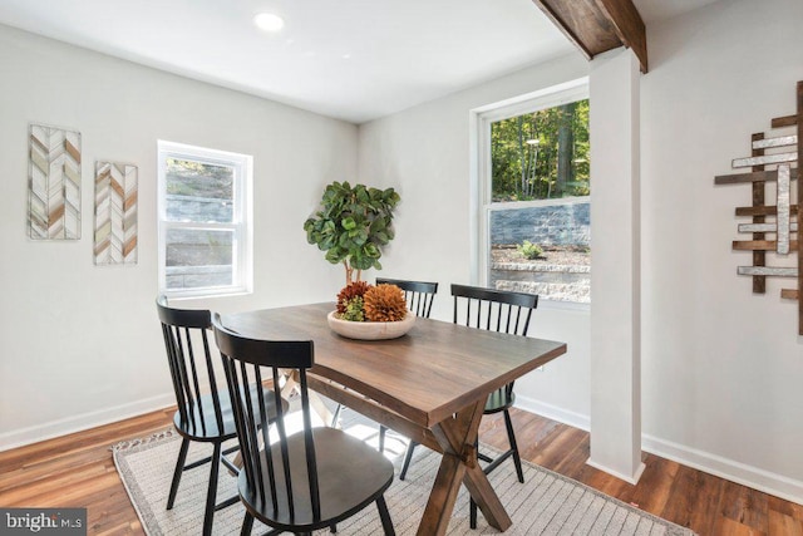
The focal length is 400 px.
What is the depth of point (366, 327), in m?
1.678
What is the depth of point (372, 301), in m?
1.717
